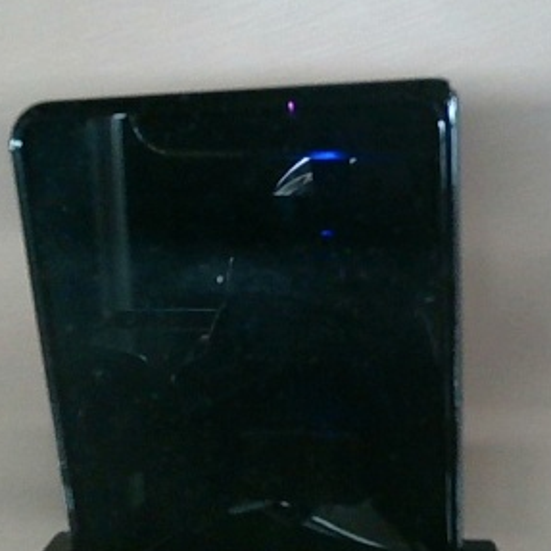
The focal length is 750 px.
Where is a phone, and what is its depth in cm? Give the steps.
Position in the image: (242, 258)
Edges: (55, 419), (458, 416)
Size in pixels = √((458 − 55)² + (419 − 416)²) = 403 px
Physical size ≈ 7.1 cm
Depth = focal length × physical size ÷ size in pixels = 750 × 7.1 ÷ 403 = 13.2 cm
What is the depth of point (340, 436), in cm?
12.8
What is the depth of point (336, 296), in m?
0.12
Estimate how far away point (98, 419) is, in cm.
13.0
